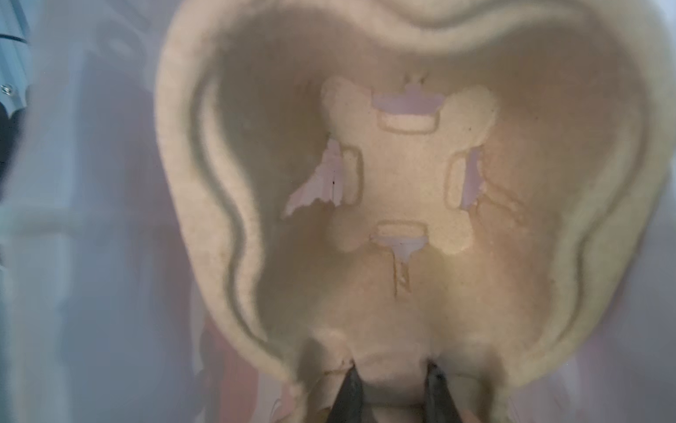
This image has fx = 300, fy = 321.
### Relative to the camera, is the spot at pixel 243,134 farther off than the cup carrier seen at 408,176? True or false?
false

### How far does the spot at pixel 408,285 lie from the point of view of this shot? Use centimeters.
9.9 centimeters

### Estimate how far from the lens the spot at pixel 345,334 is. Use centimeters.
9.1 centimeters

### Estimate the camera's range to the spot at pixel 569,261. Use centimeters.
6.3 centimeters

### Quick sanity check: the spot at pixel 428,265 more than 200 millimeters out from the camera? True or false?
false

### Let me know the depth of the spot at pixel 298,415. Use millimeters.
91 millimeters

